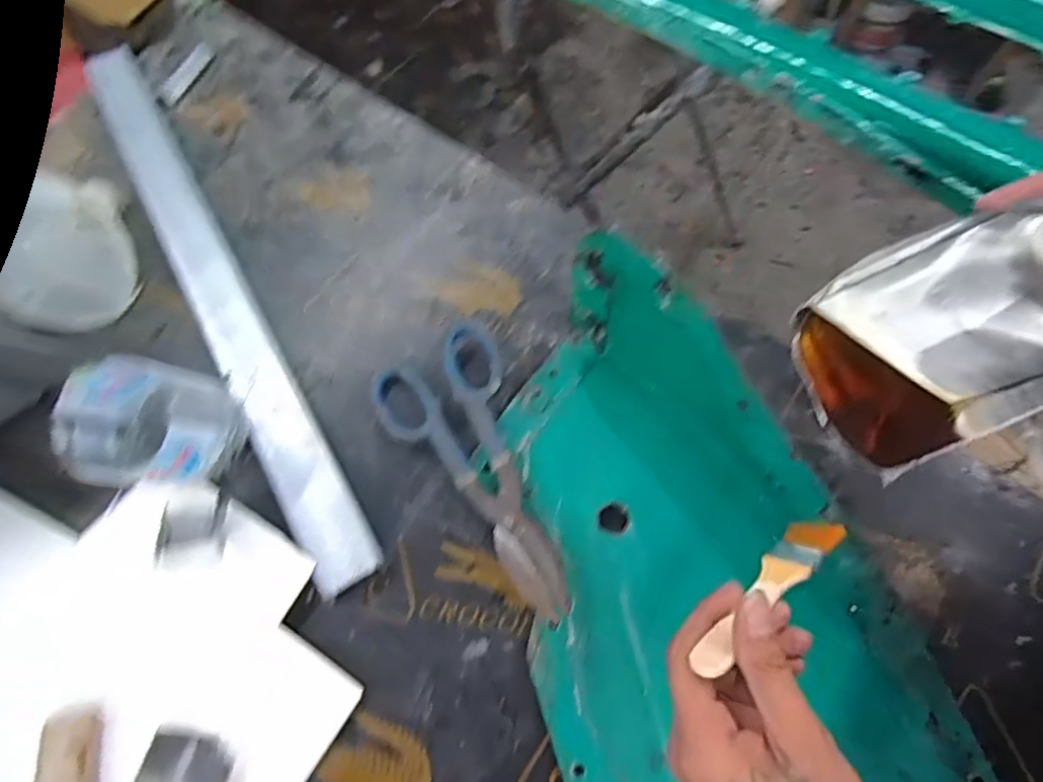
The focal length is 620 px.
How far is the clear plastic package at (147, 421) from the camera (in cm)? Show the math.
Opposite edges: (50, 421), (246, 421)
Real size across the line of sight ≈ 14.9 cm
Apparent size = 246 − 50 = 196 px
Depth = focal length × real size ÷ apparent size = 620 × 14.9 ÷ 196 = 47.1 cm
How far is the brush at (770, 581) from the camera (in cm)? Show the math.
Opposite edges: (826, 522), (694, 674)
Real size across the line of sight ≈ 10.7 cm
Apparent size = √((826 − 694)² + (674 − 522)²) = 201 px
Depth = focal length × real size ÷ apparent size = 620 × 10.7 ÷ 201 = 33.0 cm
